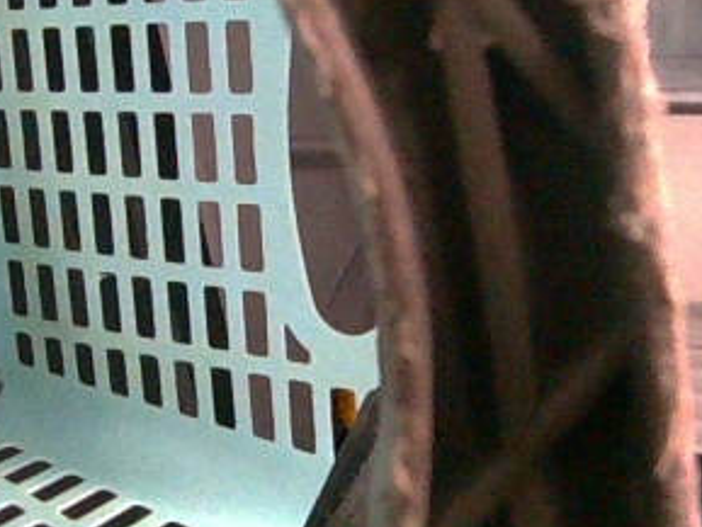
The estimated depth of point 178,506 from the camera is 30.9 cm.
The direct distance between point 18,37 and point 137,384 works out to 12.3 cm.
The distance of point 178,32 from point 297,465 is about 13.4 cm.
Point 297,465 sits 29.5 cm from the camera.
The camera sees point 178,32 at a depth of 28.3 cm.
